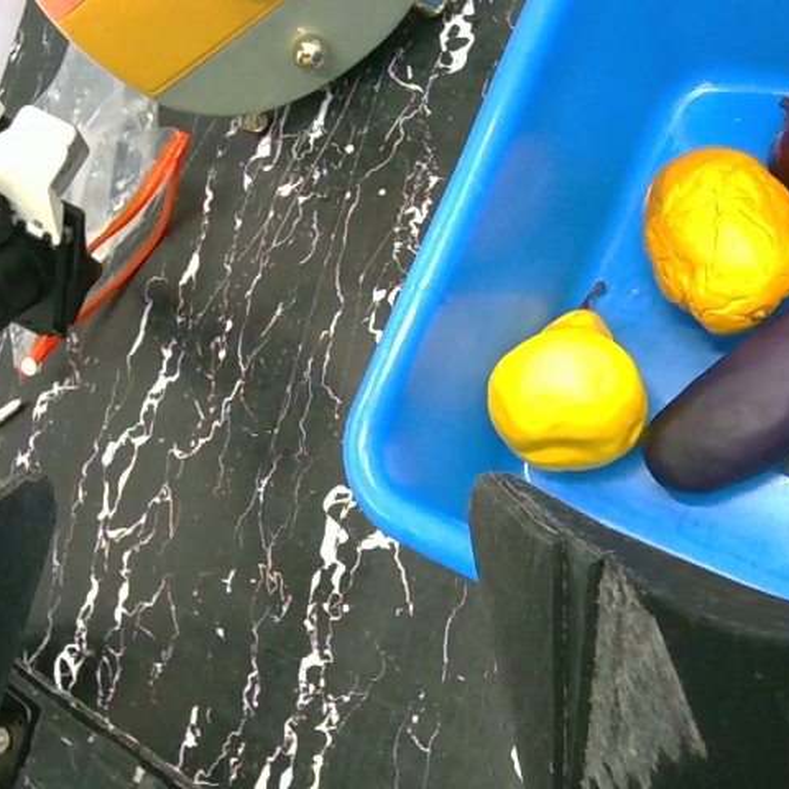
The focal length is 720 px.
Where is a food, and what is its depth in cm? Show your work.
Location: (730, 247)
Edge pixels: (660, 171), (780, 302)
Span in pixels = sqrt((780 - 660)^2 + (302 - 171)^2) = 178 px
Real span: about 7.9 cm
Distance from the camera = focal length * real span / span in pixels = 720 * 7.9 / 178 = 32.0 cm
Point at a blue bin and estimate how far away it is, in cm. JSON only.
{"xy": [633, 81], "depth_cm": 35.4}
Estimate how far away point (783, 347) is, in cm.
29.5
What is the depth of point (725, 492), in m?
0.329
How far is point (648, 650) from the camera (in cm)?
7.8
